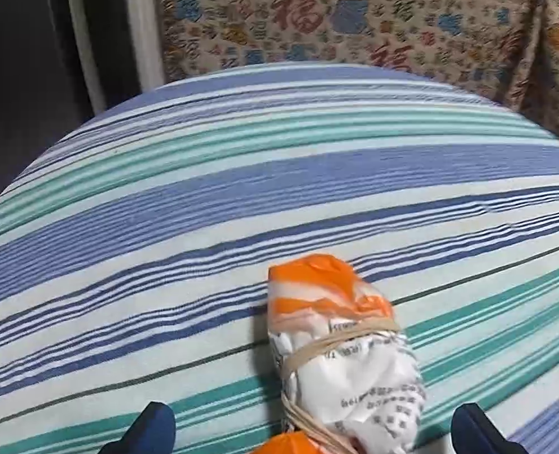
the striped bench at (92, 251) depth estimate: 7.3 inches.
dist the striped bench at (92, 251) to the point at (281, 110): 8.4 inches.
depth at the point at (18, 366): 5.1 inches.
the point at (240, 135) ↔ the point at (131, 37) distance: 21.3 inches.
distance from camera to the point at (281, 110): 12.6 inches.
farther item, the point at (240, 135) vs the point at (275, 215): The point at (240, 135).
direct distance the point at (229, 277)–the point at (243, 203): 2.3 inches.
camera-to-point at (229, 277) distance: 6.6 inches.
